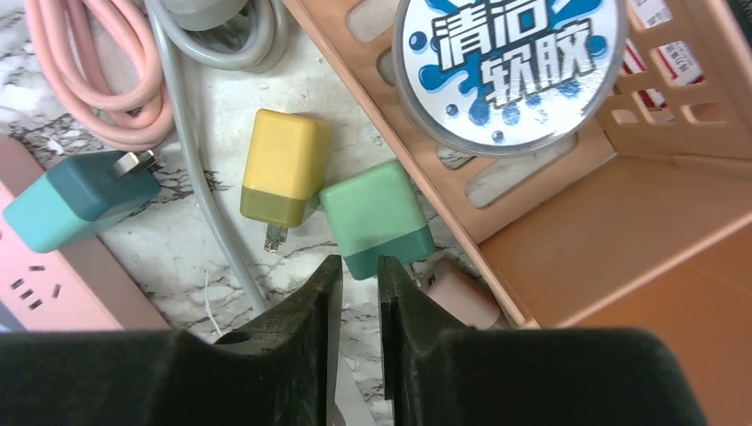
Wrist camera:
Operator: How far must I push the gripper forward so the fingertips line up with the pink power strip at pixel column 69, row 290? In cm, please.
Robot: The pink power strip at pixel column 69, row 290 is 0.9 cm ahead.
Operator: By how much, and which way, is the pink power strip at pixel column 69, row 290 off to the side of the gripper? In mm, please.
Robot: From here, 142 mm to the left.
